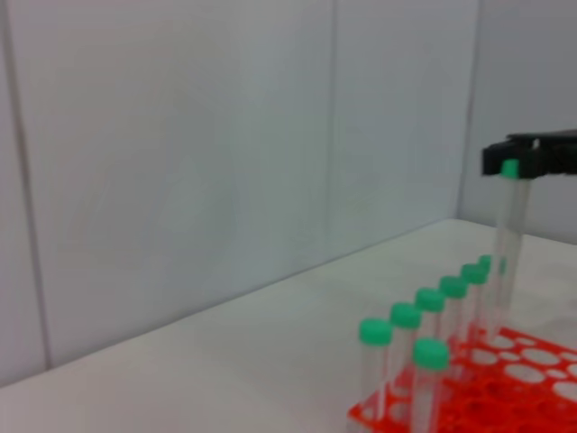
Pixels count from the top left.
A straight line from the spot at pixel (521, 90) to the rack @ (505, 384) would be 65 centimetres long.
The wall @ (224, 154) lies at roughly 60 centimetres from the camera.
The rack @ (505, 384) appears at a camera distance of 41 centimetres.
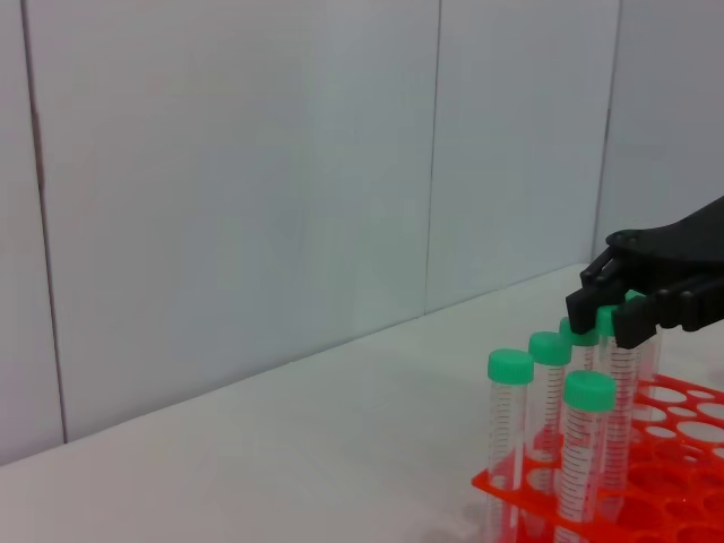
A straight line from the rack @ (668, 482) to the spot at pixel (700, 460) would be 3 centimetres long.
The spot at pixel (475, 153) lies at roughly 76 centimetres from the camera.
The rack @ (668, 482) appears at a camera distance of 35 centimetres.
